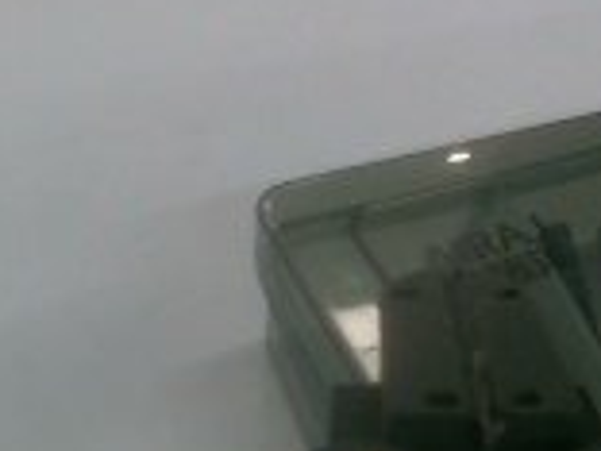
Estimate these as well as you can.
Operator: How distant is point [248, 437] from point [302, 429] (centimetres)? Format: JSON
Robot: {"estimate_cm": 1.2}
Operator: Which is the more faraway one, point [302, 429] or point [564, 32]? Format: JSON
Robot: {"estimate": "point [564, 32]"}
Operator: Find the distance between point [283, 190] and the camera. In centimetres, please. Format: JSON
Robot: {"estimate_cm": 15.9}
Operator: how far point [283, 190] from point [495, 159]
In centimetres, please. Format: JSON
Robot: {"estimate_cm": 4.6}
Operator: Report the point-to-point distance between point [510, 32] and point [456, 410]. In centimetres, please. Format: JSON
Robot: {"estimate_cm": 20.8}
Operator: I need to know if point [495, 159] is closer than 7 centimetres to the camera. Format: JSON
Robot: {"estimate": false}
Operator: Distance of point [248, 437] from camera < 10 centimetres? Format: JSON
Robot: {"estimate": false}
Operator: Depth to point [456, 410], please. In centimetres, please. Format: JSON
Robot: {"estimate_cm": 7.8}
